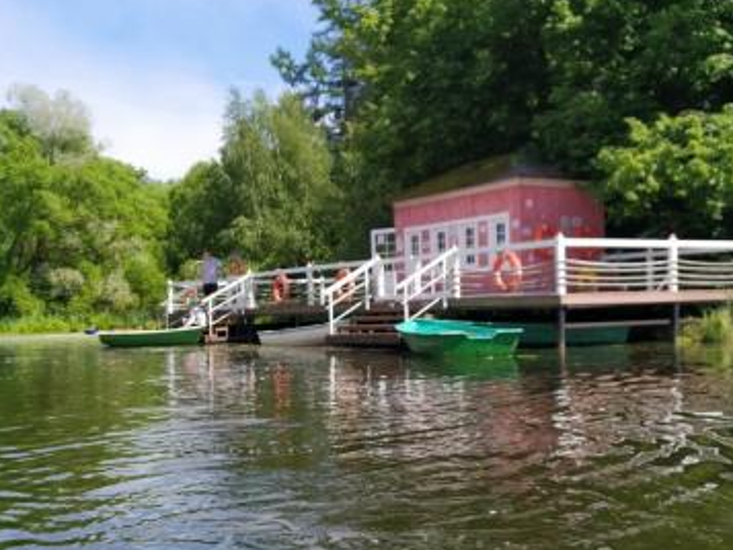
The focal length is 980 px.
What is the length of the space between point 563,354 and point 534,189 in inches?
284

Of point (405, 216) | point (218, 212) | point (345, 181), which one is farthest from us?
point (218, 212)

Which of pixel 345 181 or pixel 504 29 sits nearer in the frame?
pixel 504 29

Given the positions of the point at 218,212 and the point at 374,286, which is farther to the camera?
the point at 218,212

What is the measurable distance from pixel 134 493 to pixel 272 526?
59.7 inches

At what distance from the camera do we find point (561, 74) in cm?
2500

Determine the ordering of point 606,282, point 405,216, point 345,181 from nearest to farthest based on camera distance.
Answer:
1. point 606,282
2. point 405,216
3. point 345,181

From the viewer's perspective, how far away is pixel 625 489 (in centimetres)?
605

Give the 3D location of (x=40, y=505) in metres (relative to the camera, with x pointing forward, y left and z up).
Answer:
(6.48, 2.09, -1.49)

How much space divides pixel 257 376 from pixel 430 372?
284cm

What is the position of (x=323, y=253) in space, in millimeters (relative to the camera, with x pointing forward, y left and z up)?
(42996, 1849, 937)

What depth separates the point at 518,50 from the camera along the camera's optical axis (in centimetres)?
2731

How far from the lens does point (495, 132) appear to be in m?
28.8

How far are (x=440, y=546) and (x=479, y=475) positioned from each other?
1.81 meters

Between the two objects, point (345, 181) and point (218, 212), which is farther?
point (218, 212)

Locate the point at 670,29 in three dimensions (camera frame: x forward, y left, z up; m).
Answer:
(21.64, -6.80, 5.50)

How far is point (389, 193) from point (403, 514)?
25222mm

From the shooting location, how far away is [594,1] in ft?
73.7

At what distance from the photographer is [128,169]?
5038 centimetres

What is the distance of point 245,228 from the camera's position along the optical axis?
42484 mm

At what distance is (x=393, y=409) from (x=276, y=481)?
13.3 feet

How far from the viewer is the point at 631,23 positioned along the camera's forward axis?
2321 cm

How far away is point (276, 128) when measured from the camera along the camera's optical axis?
4416 centimetres
